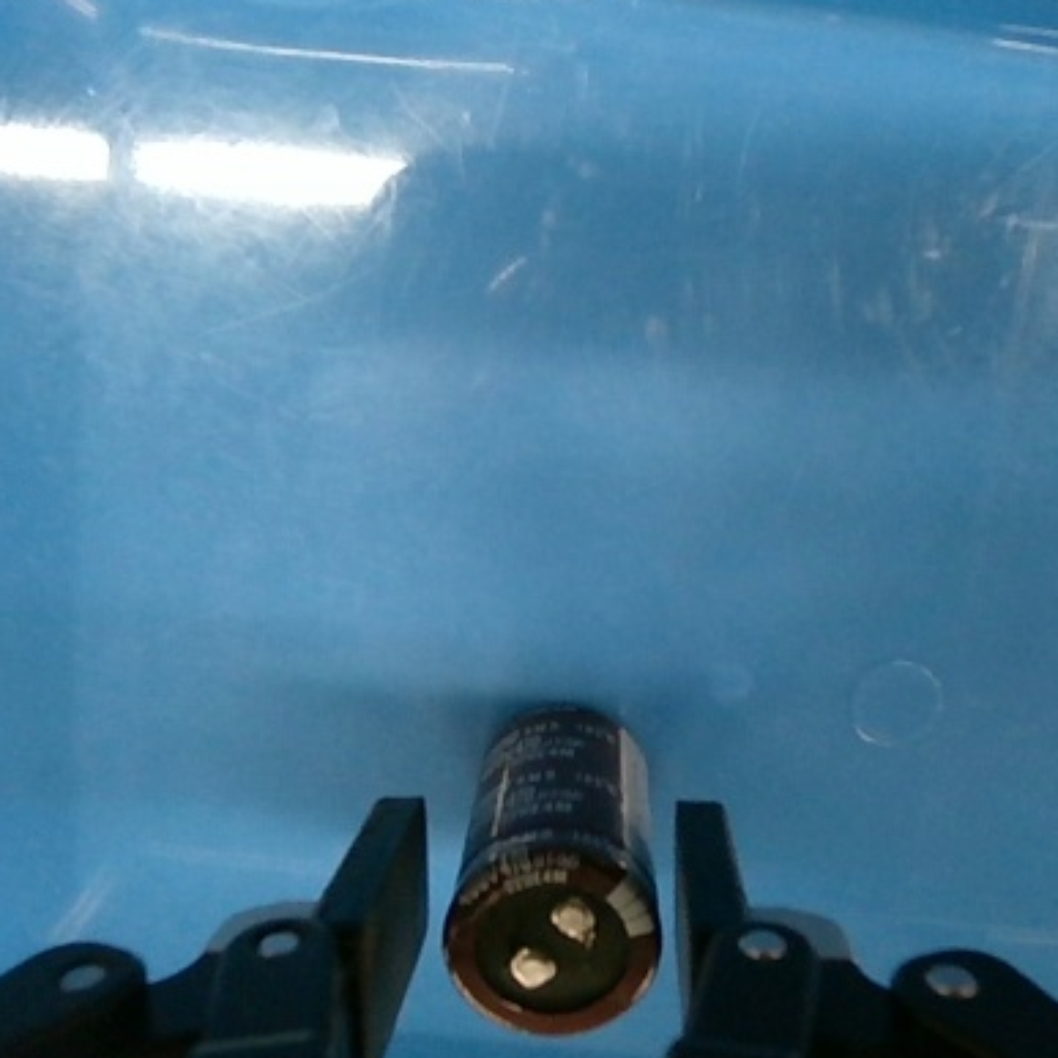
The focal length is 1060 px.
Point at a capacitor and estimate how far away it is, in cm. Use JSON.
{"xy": [548, 895], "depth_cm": 14.2}
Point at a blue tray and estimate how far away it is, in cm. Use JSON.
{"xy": [548, 323], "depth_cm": 16.9}
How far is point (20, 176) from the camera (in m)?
0.16
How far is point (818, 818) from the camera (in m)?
0.19
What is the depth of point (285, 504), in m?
0.18
